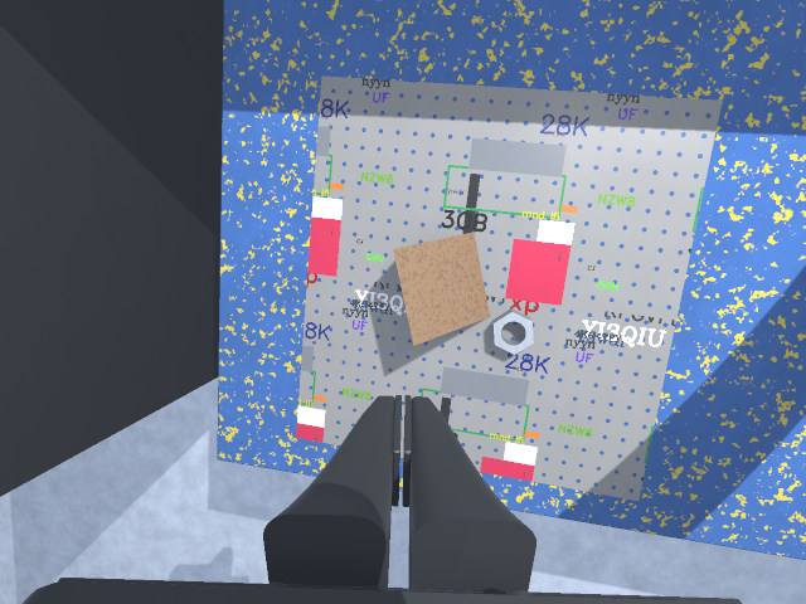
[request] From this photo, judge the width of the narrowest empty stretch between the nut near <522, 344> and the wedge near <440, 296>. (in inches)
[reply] 0.2
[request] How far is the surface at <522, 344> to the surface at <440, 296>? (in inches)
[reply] 3.9
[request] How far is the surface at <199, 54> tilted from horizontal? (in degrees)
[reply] 90
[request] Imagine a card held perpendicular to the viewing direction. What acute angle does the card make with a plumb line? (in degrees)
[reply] 77
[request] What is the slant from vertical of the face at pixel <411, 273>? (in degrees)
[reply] 41
